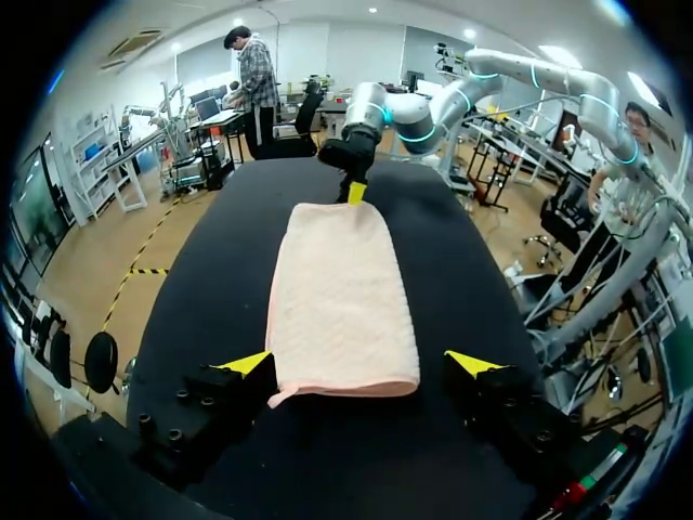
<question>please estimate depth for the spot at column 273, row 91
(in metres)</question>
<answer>1.483</answer>
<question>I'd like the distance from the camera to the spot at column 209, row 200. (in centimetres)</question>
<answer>168.9</answer>
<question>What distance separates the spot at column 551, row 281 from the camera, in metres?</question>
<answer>0.854</answer>
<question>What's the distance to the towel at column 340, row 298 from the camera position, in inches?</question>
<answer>11.8</answer>
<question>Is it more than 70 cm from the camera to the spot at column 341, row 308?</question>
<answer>No.</answer>
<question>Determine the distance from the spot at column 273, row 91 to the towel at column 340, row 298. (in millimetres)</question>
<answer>2108</answer>
